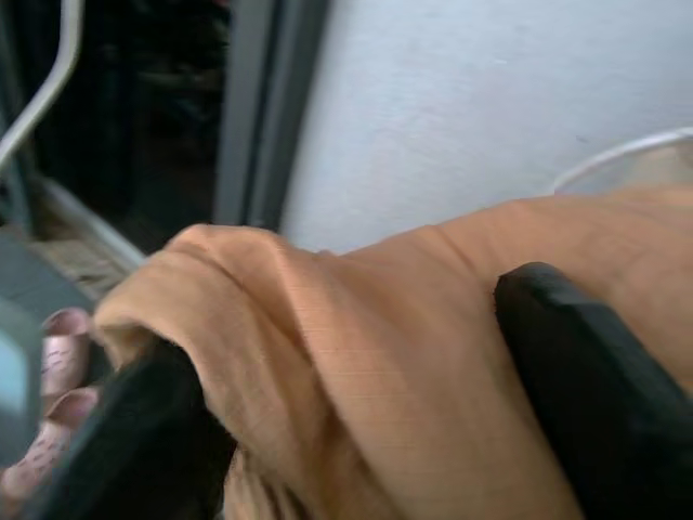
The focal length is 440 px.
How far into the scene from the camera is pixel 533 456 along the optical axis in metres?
0.068

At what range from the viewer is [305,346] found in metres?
0.066

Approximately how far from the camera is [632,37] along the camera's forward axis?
0.343 m

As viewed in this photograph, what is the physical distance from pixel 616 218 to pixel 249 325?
9.8cm

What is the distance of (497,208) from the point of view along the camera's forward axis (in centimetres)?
12.5

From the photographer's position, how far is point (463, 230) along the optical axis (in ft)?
0.393

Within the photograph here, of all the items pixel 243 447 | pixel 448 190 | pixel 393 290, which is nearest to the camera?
pixel 243 447

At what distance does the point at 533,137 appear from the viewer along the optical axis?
414mm

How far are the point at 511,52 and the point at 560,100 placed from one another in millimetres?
62

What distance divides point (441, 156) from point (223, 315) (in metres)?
0.444

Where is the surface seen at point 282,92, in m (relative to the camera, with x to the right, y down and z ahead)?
(-0.073, -0.187, 0.498)

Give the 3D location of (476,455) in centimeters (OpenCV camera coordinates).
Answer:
(1.9, 2.9, 6.3)

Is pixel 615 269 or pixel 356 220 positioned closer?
pixel 615 269

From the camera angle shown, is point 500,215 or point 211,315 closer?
point 211,315

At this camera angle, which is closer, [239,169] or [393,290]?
[393,290]

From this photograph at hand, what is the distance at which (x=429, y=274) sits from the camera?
98 millimetres

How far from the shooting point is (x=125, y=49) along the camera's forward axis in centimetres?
106.6

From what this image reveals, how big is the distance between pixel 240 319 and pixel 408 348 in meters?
0.026

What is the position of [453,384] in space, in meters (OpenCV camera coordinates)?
(0.017, 0.020, 0.068)

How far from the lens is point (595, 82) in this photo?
369mm

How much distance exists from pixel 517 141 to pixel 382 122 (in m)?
0.151

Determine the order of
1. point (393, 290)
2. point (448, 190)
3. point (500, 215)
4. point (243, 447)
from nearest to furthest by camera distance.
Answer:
point (243, 447)
point (393, 290)
point (500, 215)
point (448, 190)

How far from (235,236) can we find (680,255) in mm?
98
